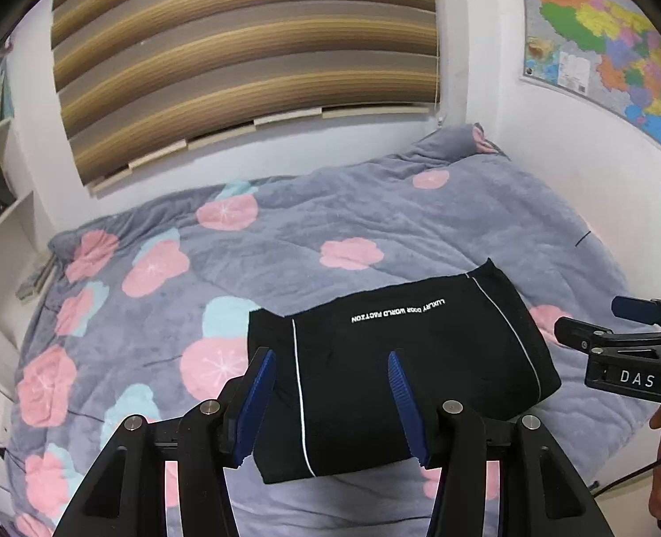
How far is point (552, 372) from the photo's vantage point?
342mm

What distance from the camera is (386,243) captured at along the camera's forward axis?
723mm

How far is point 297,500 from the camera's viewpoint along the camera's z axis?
294mm

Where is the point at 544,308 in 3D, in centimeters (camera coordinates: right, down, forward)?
(48.5, 8.6, 47.8)

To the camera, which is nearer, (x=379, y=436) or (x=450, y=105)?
(x=379, y=436)

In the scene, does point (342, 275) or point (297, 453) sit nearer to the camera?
point (297, 453)

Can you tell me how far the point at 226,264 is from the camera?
722 mm

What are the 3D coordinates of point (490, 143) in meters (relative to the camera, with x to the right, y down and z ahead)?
(0.612, -0.492, 0.850)

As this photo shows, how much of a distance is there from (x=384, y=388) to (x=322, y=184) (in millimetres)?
740

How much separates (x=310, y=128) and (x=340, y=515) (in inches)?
44.22

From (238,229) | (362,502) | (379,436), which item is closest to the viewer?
(362,502)

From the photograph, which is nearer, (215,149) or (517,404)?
(517,404)

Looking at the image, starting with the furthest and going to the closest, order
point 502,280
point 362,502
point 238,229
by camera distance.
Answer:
1. point 238,229
2. point 502,280
3. point 362,502

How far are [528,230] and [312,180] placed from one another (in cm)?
73.3

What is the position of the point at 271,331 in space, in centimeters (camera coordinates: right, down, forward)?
(-11.9, 12.7, 53.7)

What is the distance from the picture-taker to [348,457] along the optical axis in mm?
341

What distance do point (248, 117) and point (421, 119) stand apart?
72.2 centimetres

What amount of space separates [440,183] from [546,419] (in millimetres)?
750

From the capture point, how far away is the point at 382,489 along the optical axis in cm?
30.0

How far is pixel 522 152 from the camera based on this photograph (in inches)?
32.39

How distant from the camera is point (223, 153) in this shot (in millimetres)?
914

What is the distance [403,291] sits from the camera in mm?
579

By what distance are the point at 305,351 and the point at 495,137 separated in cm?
112.9
